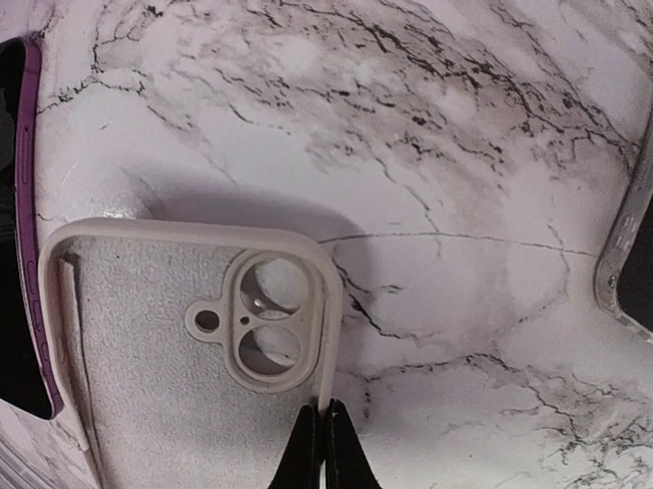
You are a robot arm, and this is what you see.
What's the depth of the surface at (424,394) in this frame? About 9.4 cm.
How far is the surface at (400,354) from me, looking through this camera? About 9.2 cm.
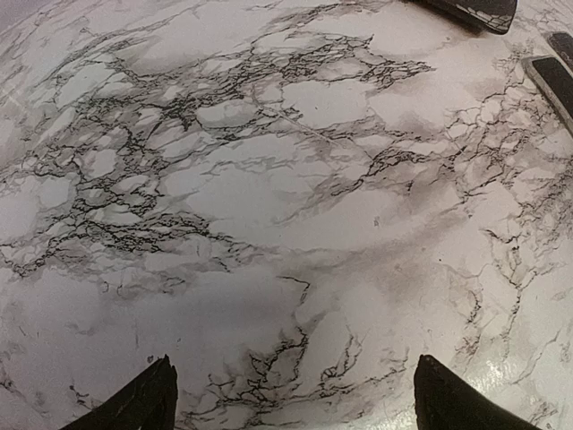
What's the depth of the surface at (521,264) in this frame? About 15.6 cm.
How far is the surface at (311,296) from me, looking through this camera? About 15.1 cm.
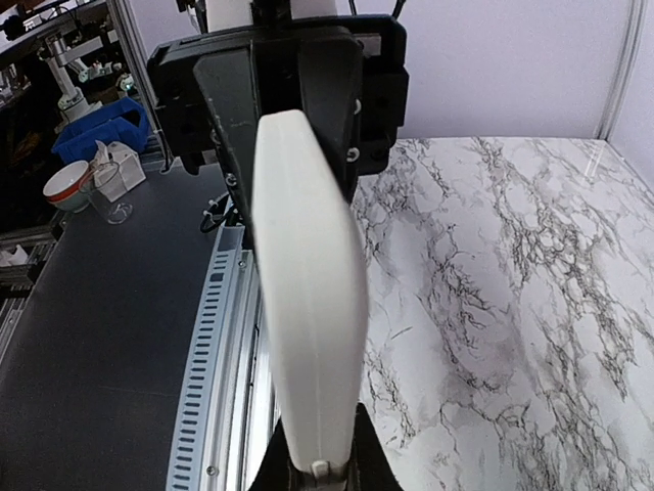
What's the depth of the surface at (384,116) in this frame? About 14.4 cm.
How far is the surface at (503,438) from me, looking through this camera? About 28.3 cm.
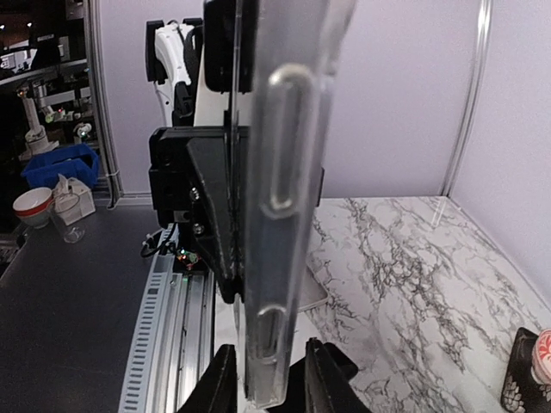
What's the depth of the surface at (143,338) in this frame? About 40.6 cm.
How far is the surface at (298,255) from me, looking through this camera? About 6.8 cm.
